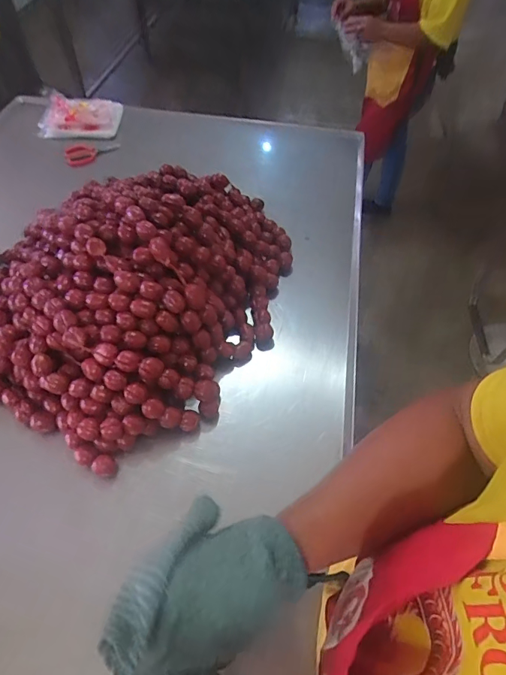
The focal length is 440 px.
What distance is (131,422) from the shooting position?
2.275 ft

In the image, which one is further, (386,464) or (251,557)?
(386,464)

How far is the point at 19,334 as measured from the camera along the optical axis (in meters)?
0.76

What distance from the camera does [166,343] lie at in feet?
2.44

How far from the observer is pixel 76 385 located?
0.70 meters

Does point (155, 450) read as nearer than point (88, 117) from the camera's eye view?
Yes

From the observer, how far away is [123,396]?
27.57 inches

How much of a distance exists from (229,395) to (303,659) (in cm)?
40.1

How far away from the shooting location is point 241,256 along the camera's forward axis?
3.041 ft

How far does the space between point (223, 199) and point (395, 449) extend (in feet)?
2.46

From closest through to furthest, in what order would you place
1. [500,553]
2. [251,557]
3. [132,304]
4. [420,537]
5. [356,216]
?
1. [500,553]
2. [251,557]
3. [420,537]
4. [132,304]
5. [356,216]

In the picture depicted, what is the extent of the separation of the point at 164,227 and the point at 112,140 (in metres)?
0.67

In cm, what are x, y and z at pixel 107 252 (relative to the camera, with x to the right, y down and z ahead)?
(-25.3, -14.9, 76.8)

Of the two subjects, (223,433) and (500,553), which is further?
(223,433)

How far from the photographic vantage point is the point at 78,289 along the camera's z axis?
2.449 ft

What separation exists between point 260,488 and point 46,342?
423mm

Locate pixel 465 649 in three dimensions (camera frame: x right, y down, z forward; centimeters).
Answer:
(13.2, 19.4, 27.4)

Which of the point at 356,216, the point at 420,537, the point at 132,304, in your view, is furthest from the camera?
the point at 356,216

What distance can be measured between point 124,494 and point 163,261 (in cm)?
38.1

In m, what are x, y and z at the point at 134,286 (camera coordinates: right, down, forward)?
(-0.195, -0.083, 0.722)

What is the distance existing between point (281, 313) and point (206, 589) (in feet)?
2.14

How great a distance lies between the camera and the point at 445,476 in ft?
1.38

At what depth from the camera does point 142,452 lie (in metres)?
0.73
